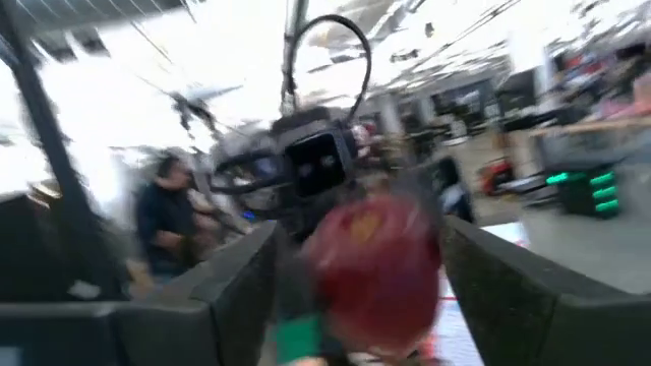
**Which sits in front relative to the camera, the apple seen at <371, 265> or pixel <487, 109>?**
the apple seen at <371, 265>

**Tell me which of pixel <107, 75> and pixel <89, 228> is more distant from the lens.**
pixel <107, 75>

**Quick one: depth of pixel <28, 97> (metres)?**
approximately 0.57 m

